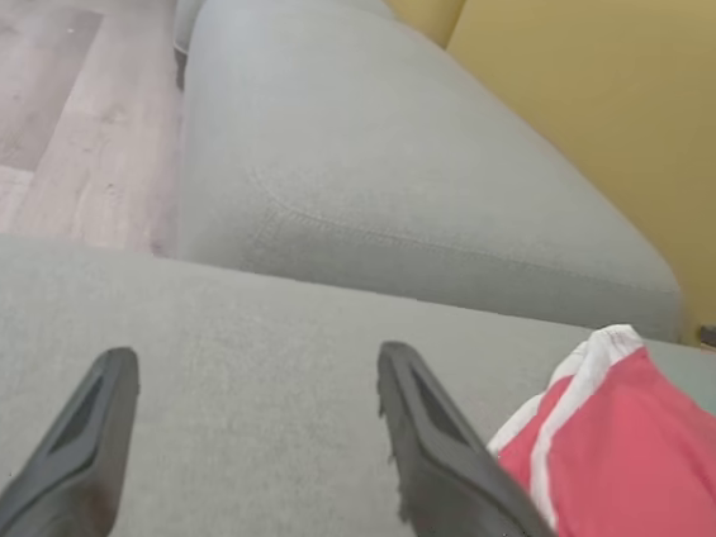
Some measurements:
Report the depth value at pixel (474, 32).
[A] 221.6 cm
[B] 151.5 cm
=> [B]
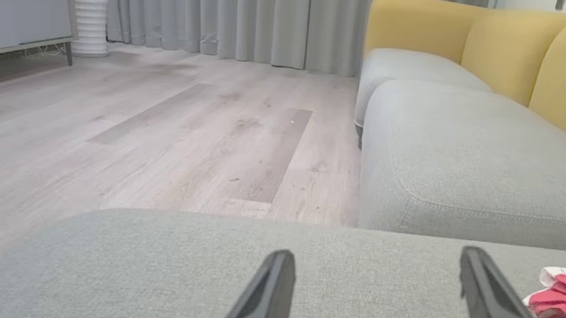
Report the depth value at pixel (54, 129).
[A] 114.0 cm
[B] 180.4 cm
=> [B]
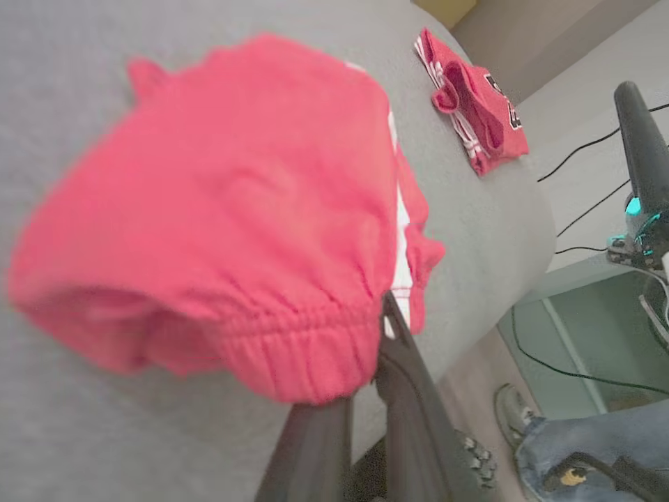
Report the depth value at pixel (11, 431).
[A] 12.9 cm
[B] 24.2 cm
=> [A]
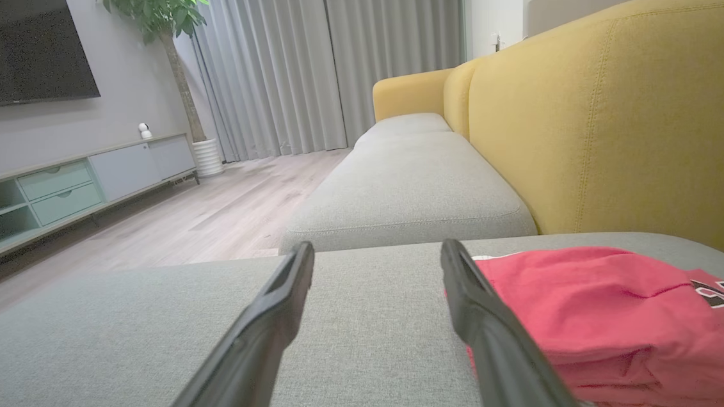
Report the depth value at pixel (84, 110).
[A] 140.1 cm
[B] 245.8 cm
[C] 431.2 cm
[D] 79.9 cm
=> [B]
